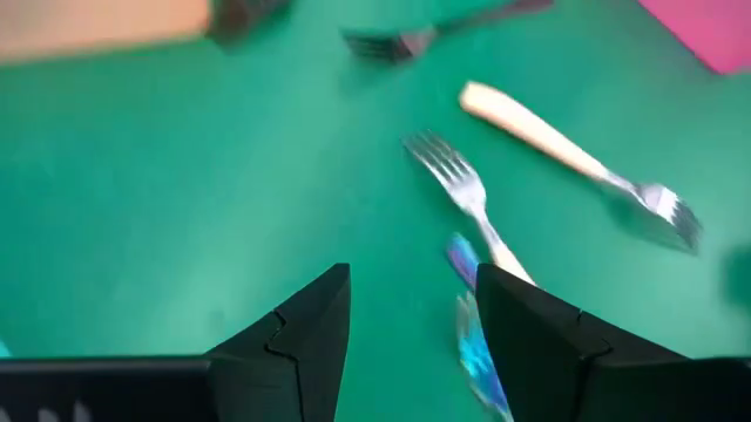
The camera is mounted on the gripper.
fingertips to the dark grey fork at column 394, row 47, forward component along the gripper's axis only in cm? Format: JSON
Answer:
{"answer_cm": 19.2}
Along the hand's up/down axis, how far is the dark grey fork at column 394, row 47 from the gripper's pointing line in cm? Format: JSON Use signs: + is down.
Answer:
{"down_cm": -7.5}
For alignment with the cream-handled fork at column 447, row 164, is a rightward move of the end effector required? Format: JSON
Answer:
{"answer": true}
Distance the end effector must still advance to come level with the cream-handled fork at column 447, row 164 in cm? Format: JSON
Answer:
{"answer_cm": 13.4}
